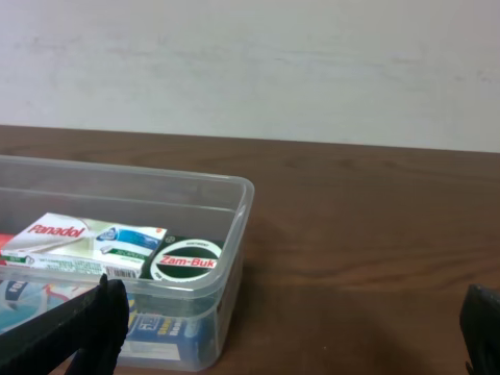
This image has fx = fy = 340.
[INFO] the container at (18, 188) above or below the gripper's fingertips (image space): above
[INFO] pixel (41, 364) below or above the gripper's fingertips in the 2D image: below
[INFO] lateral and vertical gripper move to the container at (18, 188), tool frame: 26.5 centimeters left; 6.4 centimeters down
